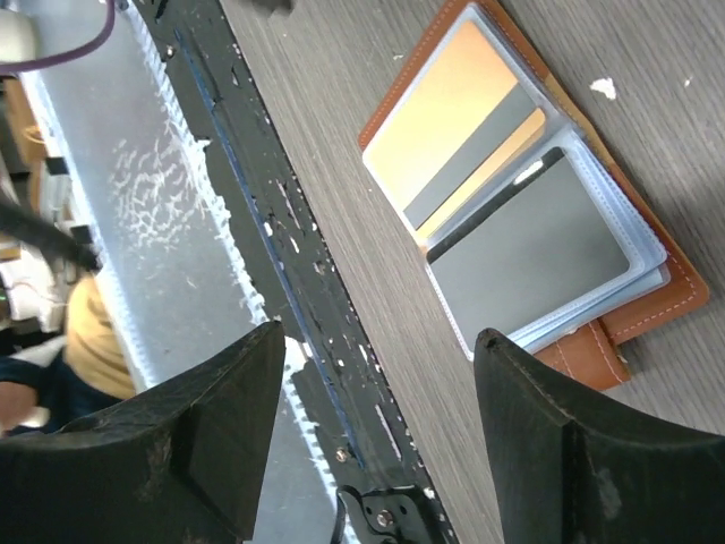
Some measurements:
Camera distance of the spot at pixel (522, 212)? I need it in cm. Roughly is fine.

It's 20cm away.

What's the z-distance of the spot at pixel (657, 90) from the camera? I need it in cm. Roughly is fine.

Roughly 16cm from the viewpoint.

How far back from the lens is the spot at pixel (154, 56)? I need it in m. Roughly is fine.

That's 0.44m.

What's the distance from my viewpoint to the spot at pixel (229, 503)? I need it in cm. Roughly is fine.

It's roughly 10cm from the lens.

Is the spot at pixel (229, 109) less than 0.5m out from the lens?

yes

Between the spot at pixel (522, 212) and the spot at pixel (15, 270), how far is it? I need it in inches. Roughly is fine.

I'd say 40in.

